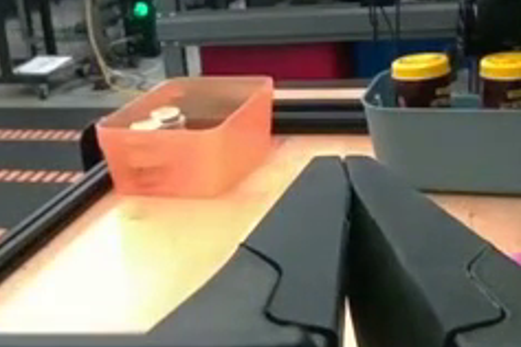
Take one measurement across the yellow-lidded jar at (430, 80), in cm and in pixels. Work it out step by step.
Physical span ≈ 4.8 cm
Edge pixels: (394, 80), (451, 80)
Span in pixels = 451 - 394 = 57 px
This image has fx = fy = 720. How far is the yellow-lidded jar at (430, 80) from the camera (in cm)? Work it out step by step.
Depth = focal length * physical span / span in pixels = 720 * 4.8 / 57 = 60.6 cm
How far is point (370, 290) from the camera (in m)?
0.085
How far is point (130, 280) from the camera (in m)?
0.514
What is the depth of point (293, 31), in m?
2.476
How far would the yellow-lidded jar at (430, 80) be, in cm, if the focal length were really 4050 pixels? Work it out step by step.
Depth = focal length * physical span / span in pixels = 4050 * 4.8 / 57 = 341.1 cm
